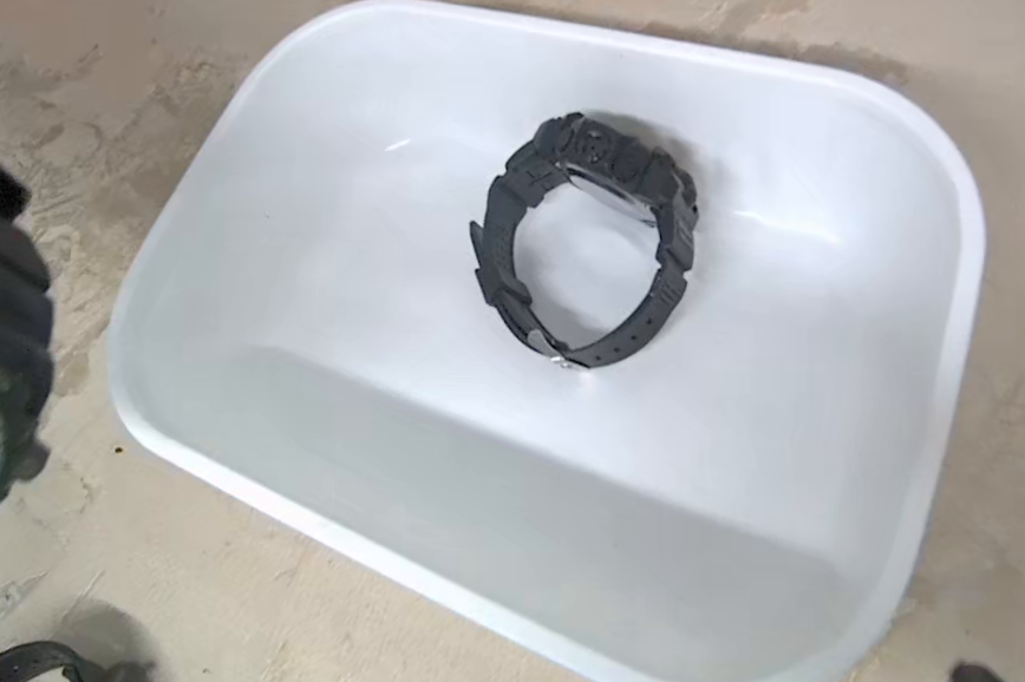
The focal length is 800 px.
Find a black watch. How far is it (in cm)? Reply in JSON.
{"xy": [580, 148], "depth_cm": 26.6}
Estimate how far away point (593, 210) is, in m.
0.31
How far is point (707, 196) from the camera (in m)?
0.29
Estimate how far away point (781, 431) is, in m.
0.26
